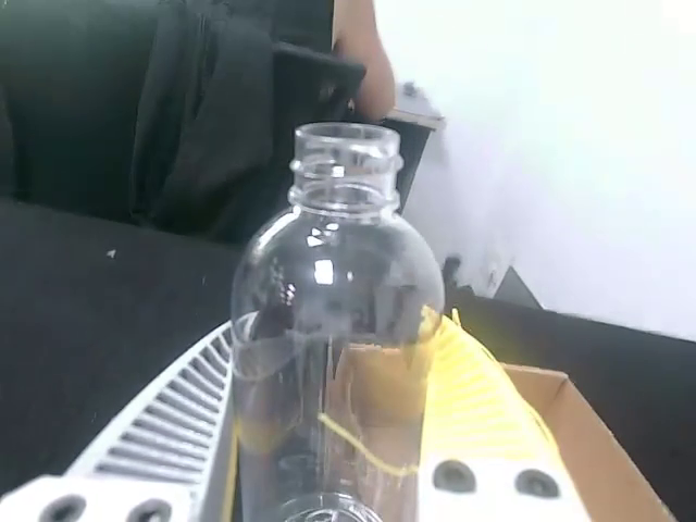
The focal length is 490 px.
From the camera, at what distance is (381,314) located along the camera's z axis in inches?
3.62

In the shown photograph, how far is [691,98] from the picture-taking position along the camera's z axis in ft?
3.08

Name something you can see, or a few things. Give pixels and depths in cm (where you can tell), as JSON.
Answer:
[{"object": "white wall", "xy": [566, 131], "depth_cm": 130.9}, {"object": "clear bottle", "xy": [335, 295]}]

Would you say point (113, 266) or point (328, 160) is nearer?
point (328, 160)

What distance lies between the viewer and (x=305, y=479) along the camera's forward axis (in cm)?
9.8

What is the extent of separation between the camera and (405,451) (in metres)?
0.10

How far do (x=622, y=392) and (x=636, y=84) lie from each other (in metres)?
0.91

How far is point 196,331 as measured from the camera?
0.38 metres

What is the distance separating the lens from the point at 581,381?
44.7 cm

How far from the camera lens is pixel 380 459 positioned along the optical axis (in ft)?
0.32

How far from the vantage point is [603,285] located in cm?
108.5

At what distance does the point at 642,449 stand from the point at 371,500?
0.38 meters

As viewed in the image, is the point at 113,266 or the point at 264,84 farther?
the point at 264,84

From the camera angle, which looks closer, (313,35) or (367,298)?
(367,298)

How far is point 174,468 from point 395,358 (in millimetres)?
43

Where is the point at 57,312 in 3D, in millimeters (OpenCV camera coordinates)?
(-202, 42, 362)

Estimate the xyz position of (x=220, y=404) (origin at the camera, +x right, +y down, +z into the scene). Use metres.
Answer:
(-0.022, 0.029, 0.096)

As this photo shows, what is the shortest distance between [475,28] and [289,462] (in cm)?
166.7
